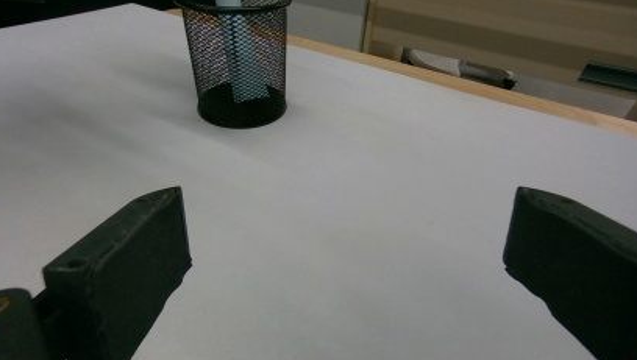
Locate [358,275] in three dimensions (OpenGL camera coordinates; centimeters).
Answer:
(2.2, -5.2, -18.7)

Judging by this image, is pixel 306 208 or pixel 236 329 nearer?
pixel 236 329

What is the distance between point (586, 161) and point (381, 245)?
21.3 cm

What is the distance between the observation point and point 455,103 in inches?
14.03

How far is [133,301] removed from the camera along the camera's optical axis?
0.07 metres

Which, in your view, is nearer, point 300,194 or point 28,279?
point 28,279

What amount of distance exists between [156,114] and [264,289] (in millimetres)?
210

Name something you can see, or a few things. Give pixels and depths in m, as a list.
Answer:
- brush handle (239, 38): 0.248 m
- cup (239, 64): 0.262 m

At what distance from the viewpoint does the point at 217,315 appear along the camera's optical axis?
0.16 meters

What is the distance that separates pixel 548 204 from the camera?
0.257 feet

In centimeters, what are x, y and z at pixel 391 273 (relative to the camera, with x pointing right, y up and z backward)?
(4.0, -5.2, -18.9)

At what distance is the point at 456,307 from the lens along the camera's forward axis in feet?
0.58

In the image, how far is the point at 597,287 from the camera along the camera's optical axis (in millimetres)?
68

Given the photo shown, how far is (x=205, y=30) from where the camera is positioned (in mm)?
245

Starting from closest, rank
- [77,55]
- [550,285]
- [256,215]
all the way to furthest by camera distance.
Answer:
1. [550,285]
2. [256,215]
3. [77,55]

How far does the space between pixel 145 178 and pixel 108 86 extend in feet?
0.56

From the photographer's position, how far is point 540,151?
11.59 inches

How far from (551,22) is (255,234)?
4.411 feet
